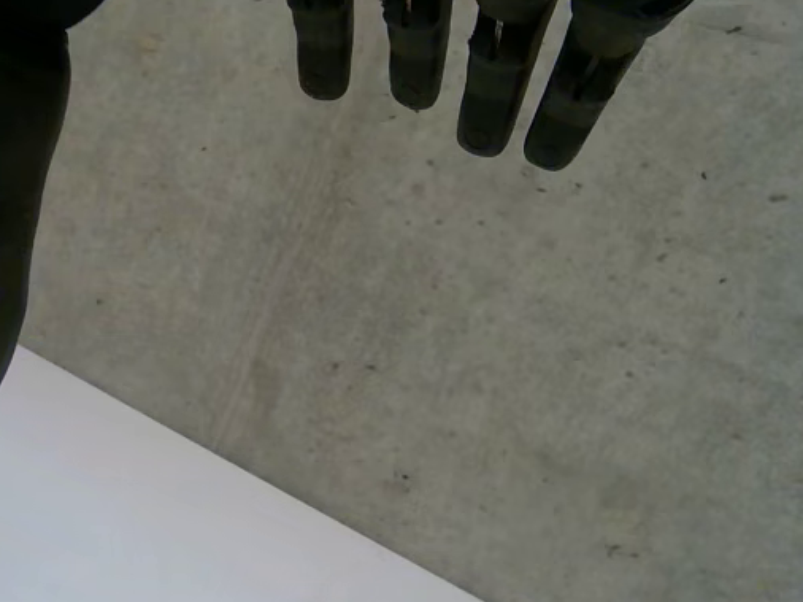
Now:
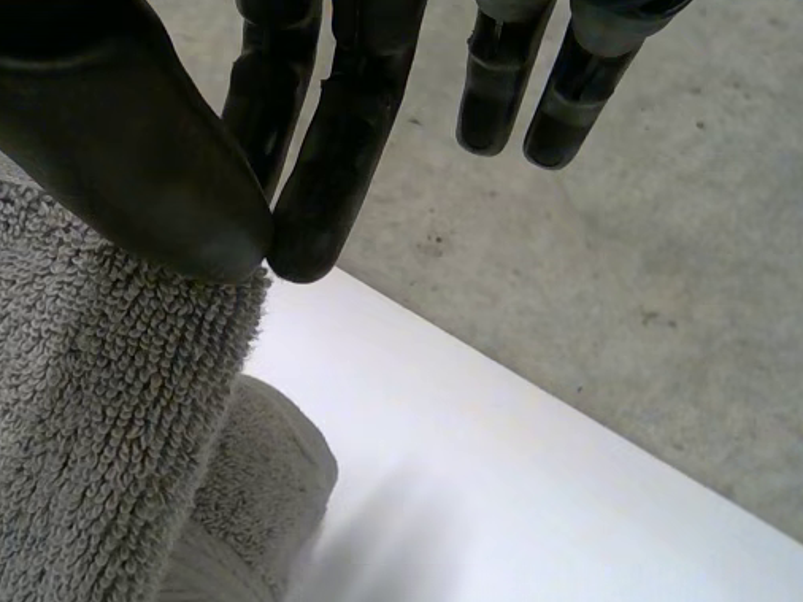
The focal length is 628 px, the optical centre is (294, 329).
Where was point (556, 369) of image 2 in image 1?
[532, 600]
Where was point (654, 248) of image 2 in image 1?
[607, 484]
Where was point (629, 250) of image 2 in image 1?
[584, 486]
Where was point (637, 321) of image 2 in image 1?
[602, 553]
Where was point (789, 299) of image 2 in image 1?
[735, 530]
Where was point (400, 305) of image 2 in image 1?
[373, 543]
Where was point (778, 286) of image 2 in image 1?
[723, 519]
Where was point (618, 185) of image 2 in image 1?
[565, 426]
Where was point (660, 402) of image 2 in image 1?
out of view
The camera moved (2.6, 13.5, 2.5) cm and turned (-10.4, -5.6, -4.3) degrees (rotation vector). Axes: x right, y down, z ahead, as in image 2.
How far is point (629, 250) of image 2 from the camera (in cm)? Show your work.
Same point in image 1: (584, 486)
Lens distortion: small
Corrected for the turn = (584, 486) rotated by (10.4, 5.6, 4.3) degrees = (643, 398)
Shift in y = 398 - 250 = 148 px
Pixels from centre = 398 - 329 = 69 px
Depth = (focal length × move down - pixels from centre × move ahead) / shift = (628 × 13.5 - 69 × 2.5) / 148 = (8478 - 172.5) / 148 = 8305.5 / 148 = 56.1 cm
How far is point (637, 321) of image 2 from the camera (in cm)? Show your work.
Same point in image 1: (602, 553)
Lens distortion: small
Corrected for the turn = (602, 553) rotated by (10.4, 5.6, 4.3) degrees = (650, 464)
Shift in y = 464 - 321 = 143 px
Pixels from centre = 464 - 329 = 135 px
Depth = (focal length × move down - pixels from centre × move ahead) / shift = (628 × 13.5 - 135 × 2.5) / 143 = (8478 - 337.5) / 143 = 8140.5 / 143 = 56.9 cm
